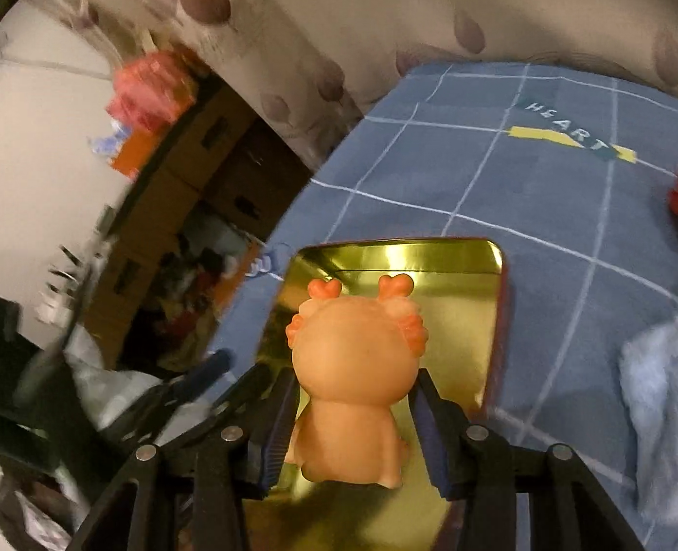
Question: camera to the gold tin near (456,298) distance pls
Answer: 201 mm

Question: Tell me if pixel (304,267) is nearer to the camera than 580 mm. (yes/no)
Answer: yes

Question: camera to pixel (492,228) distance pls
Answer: 212 mm

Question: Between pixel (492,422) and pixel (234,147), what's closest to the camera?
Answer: pixel (492,422)

